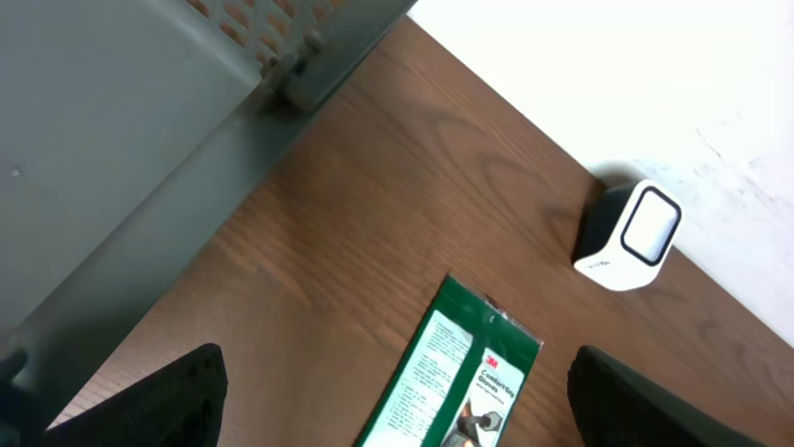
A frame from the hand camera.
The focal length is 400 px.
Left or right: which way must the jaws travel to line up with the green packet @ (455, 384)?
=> right
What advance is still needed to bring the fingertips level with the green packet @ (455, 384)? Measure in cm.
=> 22.0
